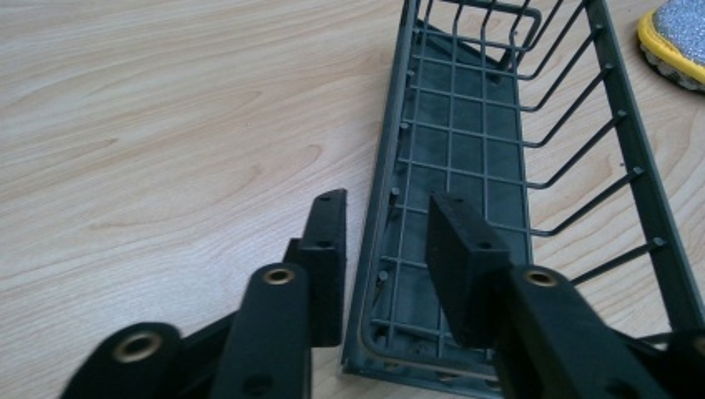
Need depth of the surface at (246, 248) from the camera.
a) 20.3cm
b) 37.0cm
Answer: a) 20.3cm
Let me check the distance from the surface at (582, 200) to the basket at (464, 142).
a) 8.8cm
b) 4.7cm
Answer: a) 8.8cm
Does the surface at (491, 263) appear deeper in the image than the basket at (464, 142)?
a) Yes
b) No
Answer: b) No
